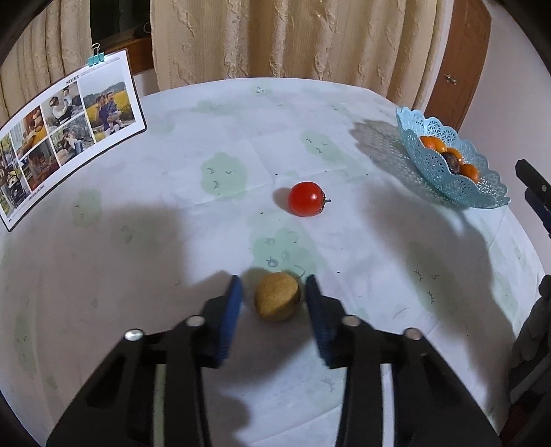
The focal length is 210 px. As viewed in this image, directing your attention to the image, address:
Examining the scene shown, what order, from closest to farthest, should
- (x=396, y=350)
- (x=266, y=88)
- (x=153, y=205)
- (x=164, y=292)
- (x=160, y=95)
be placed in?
(x=396, y=350)
(x=164, y=292)
(x=153, y=205)
(x=160, y=95)
(x=266, y=88)

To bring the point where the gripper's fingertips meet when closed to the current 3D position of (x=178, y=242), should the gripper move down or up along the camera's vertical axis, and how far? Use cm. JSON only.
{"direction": "up", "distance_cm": 2.4}

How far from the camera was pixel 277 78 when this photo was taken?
14.52 inches

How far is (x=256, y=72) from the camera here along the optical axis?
0.542 m

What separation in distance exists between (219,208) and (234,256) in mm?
47

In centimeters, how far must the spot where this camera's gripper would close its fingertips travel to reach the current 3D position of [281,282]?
2.1

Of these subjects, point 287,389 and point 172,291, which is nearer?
point 287,389

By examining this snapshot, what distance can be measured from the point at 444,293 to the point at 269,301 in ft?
0.486

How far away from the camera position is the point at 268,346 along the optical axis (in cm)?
10.7

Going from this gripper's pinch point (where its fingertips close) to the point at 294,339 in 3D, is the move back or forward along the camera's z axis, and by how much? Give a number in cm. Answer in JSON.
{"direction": "back", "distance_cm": 2.1}

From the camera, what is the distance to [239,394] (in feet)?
0.286

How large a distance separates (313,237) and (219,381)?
0.384ft

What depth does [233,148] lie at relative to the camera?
220 mm

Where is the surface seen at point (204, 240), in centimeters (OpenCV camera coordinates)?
(-5.0, 1.0, 14.7)

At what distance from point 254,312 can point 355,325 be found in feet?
0.208

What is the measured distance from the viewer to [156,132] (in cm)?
24.5

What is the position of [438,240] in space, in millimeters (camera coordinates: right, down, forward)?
(163, 13, 162)

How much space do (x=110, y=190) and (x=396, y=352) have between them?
260mm

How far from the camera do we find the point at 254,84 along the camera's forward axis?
0.351 m

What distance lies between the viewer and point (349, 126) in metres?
0.286

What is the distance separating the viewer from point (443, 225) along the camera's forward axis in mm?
175

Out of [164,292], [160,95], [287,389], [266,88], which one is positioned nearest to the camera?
[287,389]

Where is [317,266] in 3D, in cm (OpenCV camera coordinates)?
(3.0, 2.7, 14.1)

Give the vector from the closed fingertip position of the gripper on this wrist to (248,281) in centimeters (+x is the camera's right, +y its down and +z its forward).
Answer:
(-1.6, 0.0, 0.1)

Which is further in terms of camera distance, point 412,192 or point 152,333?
point 412,192

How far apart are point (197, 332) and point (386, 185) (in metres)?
0.219

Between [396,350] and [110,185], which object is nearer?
[396,350]
